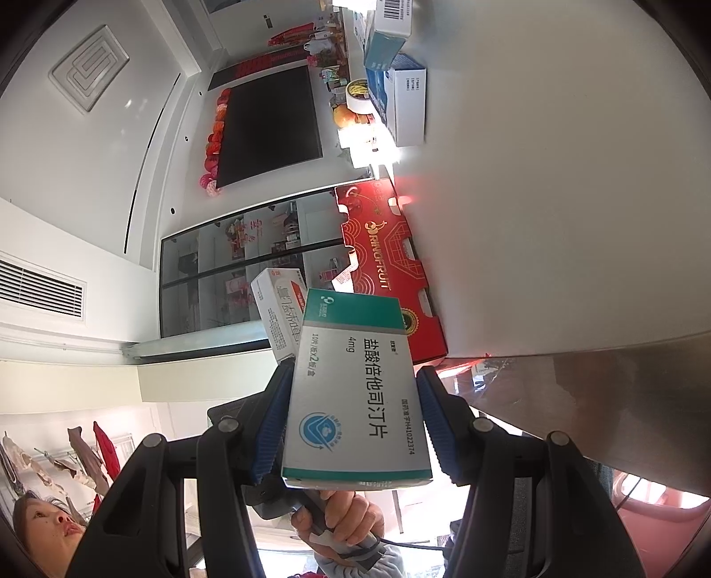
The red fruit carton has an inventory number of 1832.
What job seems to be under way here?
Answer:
Someone seems to be using a hand-held gripper to pick up or move a medicine box.
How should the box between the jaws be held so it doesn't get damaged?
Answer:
Grip it gently by its sides so the thin cardboard isn't crushed.
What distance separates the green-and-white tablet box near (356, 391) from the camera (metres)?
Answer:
0.10 metres.
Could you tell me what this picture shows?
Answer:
A black gripper holds a green-and-white medicine box in a room with a pale tabletop, a red fruit carton, glass-fronted shelves and a dark wall screen, while a person's hand and part of a face appear below.
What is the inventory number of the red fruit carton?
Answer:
It is 1832.
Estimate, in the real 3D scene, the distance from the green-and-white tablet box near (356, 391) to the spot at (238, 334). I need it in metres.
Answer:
1.48 metres.
